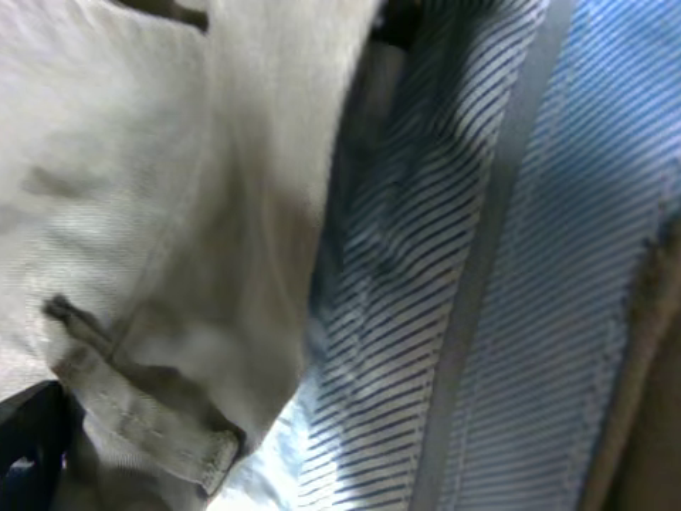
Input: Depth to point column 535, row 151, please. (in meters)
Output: 0.090 m
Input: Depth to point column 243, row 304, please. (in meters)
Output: 0.096 m
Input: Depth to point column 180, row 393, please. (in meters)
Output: 0.097 m
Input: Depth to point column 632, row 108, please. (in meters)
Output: 0.086 m
